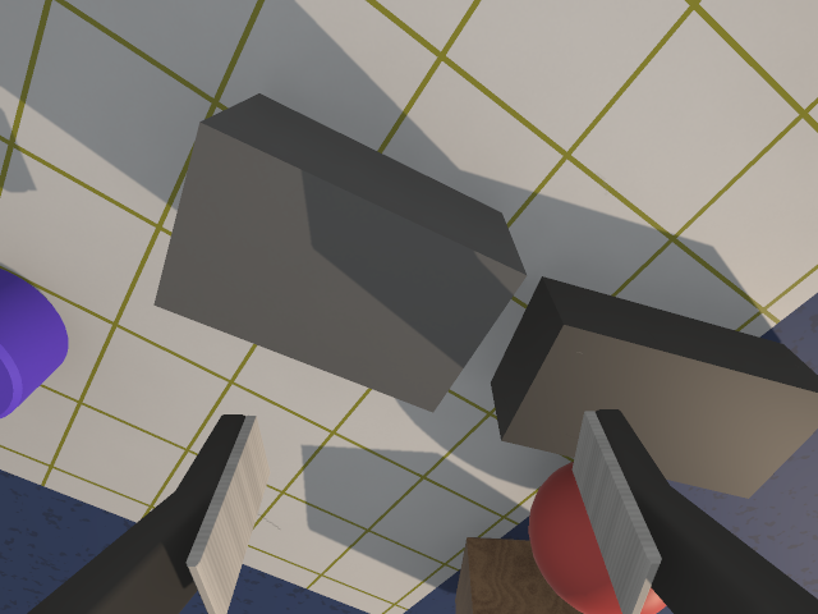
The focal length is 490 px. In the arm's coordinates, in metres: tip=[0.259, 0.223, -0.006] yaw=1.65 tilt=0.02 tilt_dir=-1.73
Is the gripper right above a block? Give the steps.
Block: pixel (335, 253)
Where the gripper would land: (420, 338)
Error right in the picture ≈ -0.015 m
Error up in the picture ≈ 0.041 m
Picture right, in the arm's axes = (cos(yaw), sin(yaw)) = (cos(1.65), sin(1.65)) = (-0.079, 0.997)
Picture up, in the arm's axes = (-sin(yaw), cos(yaw)) = (-0.997, -0.079)
Move = error right × picture right + error up × picture up = -0.015 × (-0.079, 0.997) + 0.041 × (-0.997, -0.079) = (-0.040, -0.018) m
Target = tip + move = (0.259, 0.223) + (-0.040, -0.018) = (0.219, 0.205) m
Length of the move = √((-0.040)² + (-0.018)²) = 0.044 m
Lined up (within 0.02 m)? 0.044 ≥ 0.02, so no
